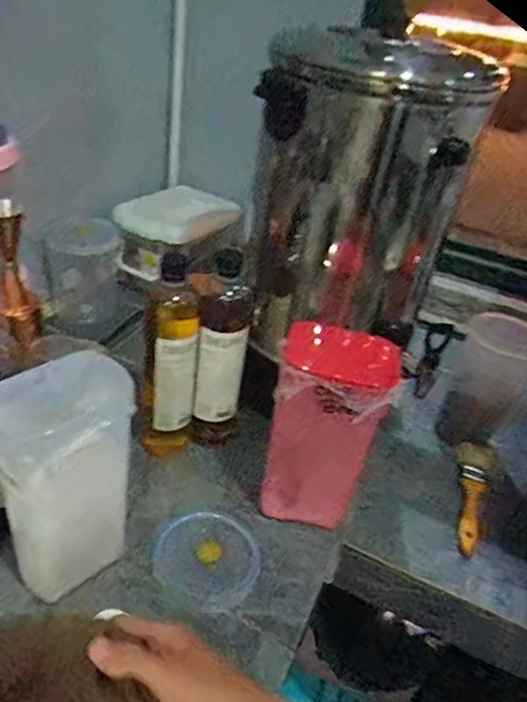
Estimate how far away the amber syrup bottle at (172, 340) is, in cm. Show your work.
Edge pixels: (176, 250), (163, 456)
Real size parallel to the image plane ≈ 25.7 cm
Size in pixels = √((176 − 163)² + (456 − 250)²) = 206 px
Focal length ≈ 570 px
Depth = focal length × real size / size in pixels = 570 × 25.7 / 206 = 71.1 cm
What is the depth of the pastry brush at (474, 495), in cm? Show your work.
Edge pixels: (467, 442), (469, 558)
Real size parallel to the image plane ≈ 15.6 cm
Size in pixels = √((469 − 467)² + (558 − 442)²) = 116 px
Depth = focal length × real size / size in pixels = 570 × 15.6 / 116 = 76.7 cm
